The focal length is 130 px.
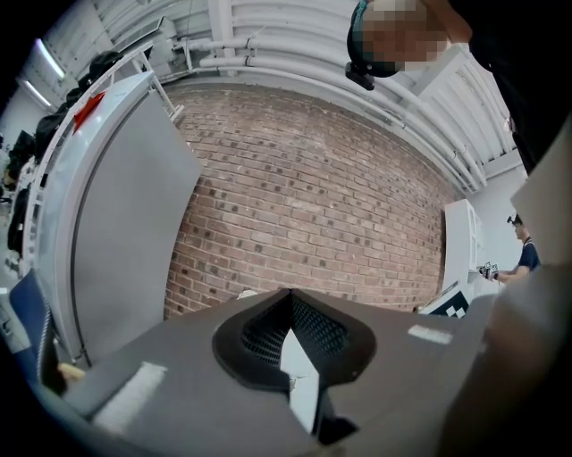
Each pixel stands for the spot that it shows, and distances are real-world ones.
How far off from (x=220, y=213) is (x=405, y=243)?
4.103ft

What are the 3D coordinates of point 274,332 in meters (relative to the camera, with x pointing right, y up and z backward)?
(-0.008, -0.070, -0.074)

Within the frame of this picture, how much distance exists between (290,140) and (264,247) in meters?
0.699

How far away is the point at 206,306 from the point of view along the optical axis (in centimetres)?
59.0

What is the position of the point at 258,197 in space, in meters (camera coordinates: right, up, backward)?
(-0.156, 0.149, -0.719)

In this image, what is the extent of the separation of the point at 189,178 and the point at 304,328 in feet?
2.415

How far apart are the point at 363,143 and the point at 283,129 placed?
63.5cm

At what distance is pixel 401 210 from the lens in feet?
2.785

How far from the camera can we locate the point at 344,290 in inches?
27.51

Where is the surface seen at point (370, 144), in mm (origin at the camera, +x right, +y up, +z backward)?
(682, 666, -912)

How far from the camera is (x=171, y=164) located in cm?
40.7

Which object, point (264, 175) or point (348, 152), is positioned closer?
point (264, 175)

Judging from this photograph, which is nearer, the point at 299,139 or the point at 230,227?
the point at 230,227

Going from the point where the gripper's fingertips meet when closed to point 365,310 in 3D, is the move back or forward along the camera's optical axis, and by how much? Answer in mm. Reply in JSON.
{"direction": "back", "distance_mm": 49}

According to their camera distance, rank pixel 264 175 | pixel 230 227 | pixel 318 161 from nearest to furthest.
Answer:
pixel 230 227 → pixel 264 175 → pixel 318 161

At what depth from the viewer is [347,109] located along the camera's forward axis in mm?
961

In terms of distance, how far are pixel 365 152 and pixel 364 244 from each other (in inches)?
27.64

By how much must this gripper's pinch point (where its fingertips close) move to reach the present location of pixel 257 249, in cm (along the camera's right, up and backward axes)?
(-15.9, -7.3, -56.7)

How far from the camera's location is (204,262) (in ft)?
2.060

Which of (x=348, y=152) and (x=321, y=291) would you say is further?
(x=348, y=152)

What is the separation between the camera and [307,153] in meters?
0.805

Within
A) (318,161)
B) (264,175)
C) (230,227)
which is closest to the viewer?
(230,227)

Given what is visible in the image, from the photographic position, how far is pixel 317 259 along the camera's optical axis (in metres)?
0.708

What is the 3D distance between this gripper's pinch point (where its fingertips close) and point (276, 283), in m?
0.608

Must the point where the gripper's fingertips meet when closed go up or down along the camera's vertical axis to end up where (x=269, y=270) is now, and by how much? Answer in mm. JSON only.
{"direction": "down", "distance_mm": 178}

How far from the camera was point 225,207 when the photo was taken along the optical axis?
2.256 ft

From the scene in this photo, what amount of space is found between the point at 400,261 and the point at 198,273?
128.3cm
